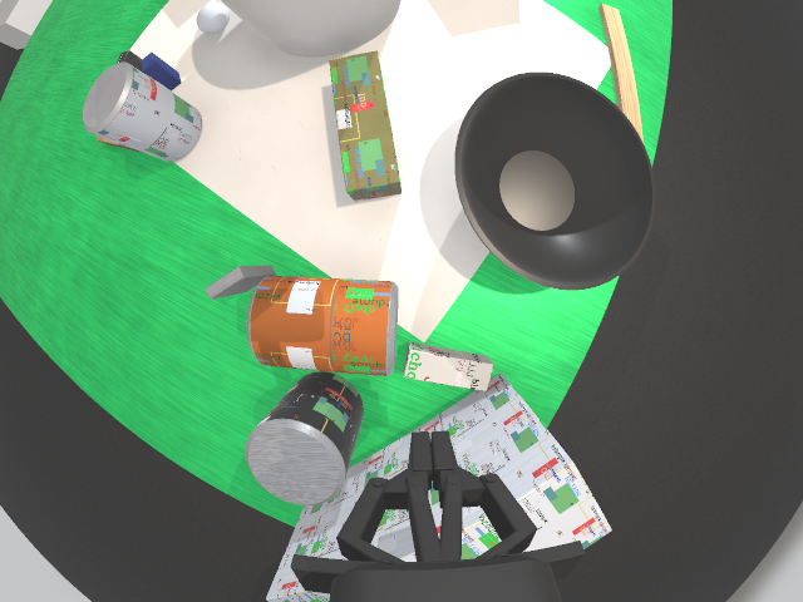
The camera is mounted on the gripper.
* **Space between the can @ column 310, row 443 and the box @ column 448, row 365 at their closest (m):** 0.05m
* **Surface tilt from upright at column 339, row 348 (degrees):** 76 degrees
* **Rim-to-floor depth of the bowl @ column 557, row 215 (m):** 0.06m
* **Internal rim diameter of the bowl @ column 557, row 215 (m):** 0.17m
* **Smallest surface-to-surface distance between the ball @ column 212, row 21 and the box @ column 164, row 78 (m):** 0.05m
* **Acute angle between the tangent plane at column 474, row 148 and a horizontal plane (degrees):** 54 degrees
